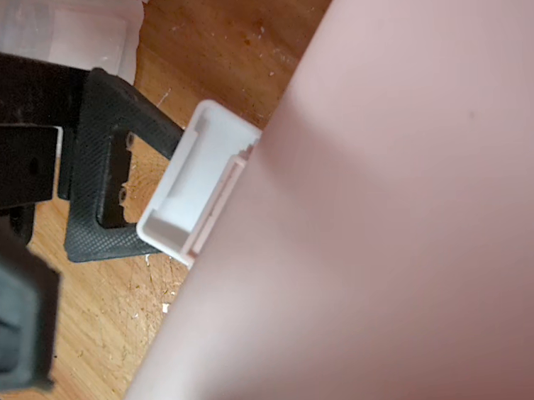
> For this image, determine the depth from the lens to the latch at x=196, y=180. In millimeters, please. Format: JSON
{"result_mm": 119}
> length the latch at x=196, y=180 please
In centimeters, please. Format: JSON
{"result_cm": 3.7}
